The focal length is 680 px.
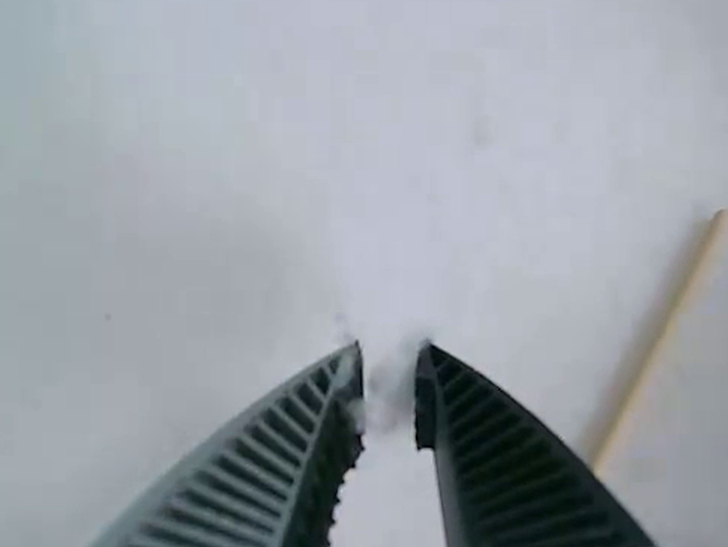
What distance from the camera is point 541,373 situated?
178mm

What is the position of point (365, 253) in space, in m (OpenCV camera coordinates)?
(0.000, -0.005, 0.182)

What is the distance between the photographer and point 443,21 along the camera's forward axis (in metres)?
0.186

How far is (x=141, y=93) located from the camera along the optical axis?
18.7 centimetres

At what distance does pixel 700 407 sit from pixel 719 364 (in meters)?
0.012

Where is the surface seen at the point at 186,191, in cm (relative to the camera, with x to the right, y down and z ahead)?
(-4.8, -2.2, 18.4)

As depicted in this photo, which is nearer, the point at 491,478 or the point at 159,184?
the point at 491,478

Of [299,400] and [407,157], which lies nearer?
[299,400]

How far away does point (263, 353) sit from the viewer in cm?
18.0

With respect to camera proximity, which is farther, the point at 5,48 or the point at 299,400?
the point at 5,48

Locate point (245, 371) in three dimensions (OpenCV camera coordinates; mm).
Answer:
(-31, 25, 179)

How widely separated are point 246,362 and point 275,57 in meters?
0.083

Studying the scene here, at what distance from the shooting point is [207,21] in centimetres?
18.7

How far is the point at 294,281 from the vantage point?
0.595ft

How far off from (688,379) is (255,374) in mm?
112

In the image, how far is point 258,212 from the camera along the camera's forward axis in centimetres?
18.3

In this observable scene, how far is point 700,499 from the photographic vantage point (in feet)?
0.575

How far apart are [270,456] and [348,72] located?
0.119m

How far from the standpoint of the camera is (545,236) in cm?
18.0

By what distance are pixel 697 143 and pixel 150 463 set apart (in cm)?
16.6

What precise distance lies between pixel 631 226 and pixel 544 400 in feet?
0.169
